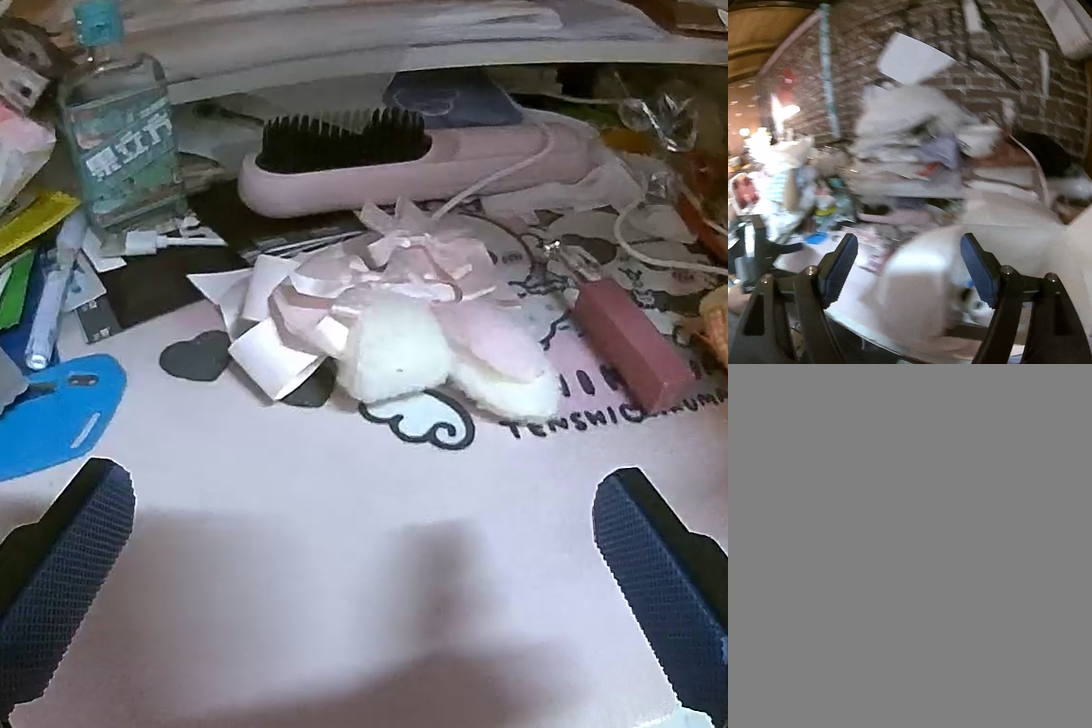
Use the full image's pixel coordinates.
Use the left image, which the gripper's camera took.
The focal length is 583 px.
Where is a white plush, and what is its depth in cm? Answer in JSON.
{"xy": [406, 357], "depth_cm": 18.2}
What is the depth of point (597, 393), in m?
0.205
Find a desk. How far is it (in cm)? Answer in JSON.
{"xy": [358, 608], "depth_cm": 14.4}
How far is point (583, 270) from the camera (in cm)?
26.3
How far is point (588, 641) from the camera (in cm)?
13.5
